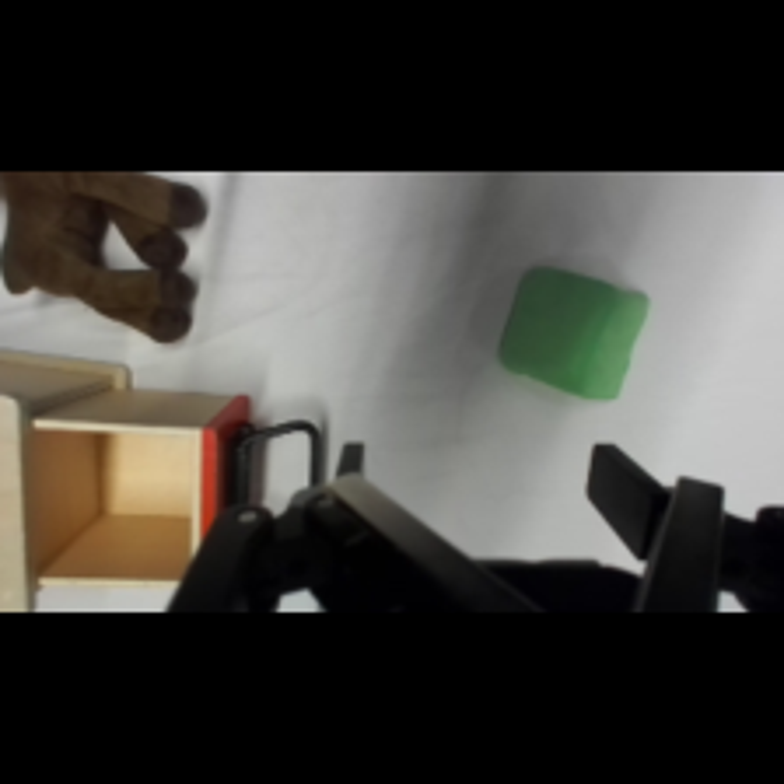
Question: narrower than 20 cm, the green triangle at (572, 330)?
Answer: Yep

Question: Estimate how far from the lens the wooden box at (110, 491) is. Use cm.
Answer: It's about 35.4 cm away.

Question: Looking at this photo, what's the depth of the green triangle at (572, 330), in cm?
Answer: Close to 29.5 cm.

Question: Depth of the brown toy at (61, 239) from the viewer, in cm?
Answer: 28.3 cm or so.

